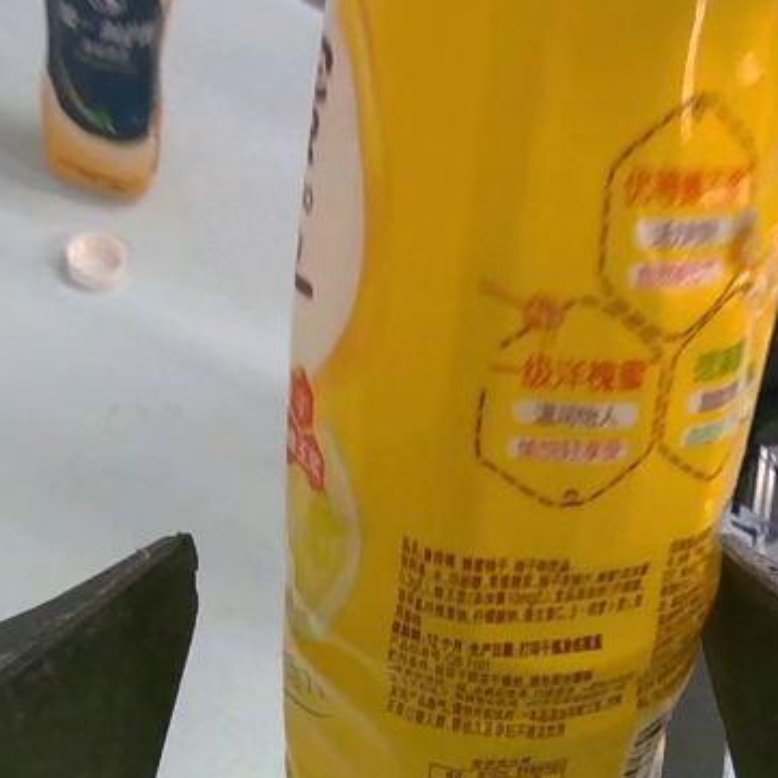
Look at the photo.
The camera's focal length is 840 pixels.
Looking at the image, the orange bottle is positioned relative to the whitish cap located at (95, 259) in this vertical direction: up.
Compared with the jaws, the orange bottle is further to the left in the image.
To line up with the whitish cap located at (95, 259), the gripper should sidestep left.
